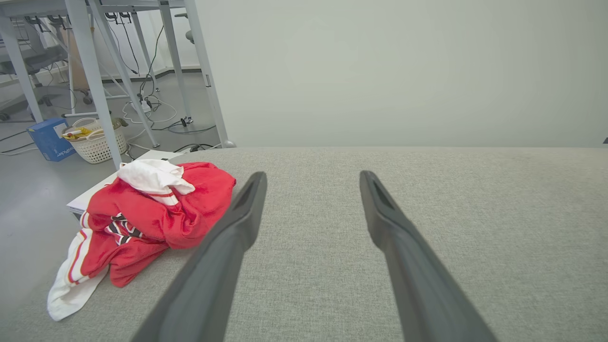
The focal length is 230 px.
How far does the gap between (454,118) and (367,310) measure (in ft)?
2.014

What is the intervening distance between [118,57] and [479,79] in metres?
1.444

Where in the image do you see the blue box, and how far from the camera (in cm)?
(48, 139), 114.0 cm

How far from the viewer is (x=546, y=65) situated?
52.8 centimetres

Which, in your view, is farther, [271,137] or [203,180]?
[271,137]

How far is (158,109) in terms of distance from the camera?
181.1cm

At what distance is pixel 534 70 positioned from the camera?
0.538 metres

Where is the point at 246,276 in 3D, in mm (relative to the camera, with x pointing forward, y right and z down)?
(238, -58, 117)

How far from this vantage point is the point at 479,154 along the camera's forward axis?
422 millimetres

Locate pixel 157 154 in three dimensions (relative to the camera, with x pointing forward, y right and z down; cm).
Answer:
(88.7, -56.3, -3.5)

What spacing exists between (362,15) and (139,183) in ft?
1.818

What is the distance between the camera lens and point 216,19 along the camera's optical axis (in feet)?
1.856

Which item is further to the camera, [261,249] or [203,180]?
[203,180]

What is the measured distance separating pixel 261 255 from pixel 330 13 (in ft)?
1.770

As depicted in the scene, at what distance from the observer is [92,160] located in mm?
1143

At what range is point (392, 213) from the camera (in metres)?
0.081

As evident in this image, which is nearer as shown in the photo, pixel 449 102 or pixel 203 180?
pixel 203 180

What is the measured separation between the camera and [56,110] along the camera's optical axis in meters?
1.853
